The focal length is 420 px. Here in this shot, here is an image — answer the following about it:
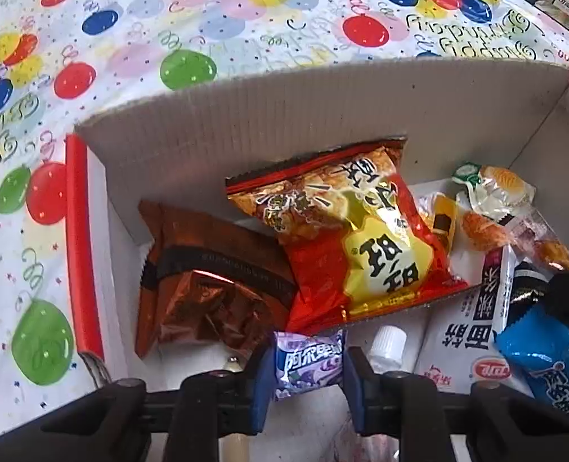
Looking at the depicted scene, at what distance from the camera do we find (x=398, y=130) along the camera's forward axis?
0.223m

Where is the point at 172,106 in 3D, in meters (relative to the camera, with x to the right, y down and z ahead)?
(-0.047, -0.053, 0.168)

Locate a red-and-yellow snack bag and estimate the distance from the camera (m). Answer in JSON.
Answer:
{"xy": [366, 241], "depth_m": 0.183}

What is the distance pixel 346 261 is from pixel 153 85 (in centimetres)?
22.6

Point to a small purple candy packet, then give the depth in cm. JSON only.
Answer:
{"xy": [307, 365], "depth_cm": 15.3}

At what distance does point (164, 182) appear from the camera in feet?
0.666

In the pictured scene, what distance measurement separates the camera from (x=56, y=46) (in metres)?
0.339

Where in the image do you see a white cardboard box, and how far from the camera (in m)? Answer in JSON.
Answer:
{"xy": [321, 123], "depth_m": 0.204}

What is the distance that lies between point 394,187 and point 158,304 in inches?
4.95

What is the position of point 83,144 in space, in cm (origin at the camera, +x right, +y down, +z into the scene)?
(-8.5, -3.7, 15.9)

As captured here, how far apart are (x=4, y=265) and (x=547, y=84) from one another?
366mm

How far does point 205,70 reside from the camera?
321 mm

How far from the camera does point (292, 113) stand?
193 mm

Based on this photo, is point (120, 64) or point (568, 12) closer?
point (120, 64)

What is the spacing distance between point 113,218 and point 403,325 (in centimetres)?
16.7

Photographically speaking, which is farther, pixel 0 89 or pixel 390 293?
pixel 0 89

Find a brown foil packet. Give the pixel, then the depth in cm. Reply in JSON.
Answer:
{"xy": [208, 292], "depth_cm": 18.5}

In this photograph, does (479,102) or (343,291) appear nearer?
(343,291)

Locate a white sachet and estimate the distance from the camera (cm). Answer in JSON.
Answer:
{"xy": [478, 326], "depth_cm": 19.1}

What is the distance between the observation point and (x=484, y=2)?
1.274 ft

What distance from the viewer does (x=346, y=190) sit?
0.645 ft

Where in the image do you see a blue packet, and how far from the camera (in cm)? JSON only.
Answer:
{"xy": [554, 365], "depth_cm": 16.2}

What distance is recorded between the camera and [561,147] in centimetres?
22.8
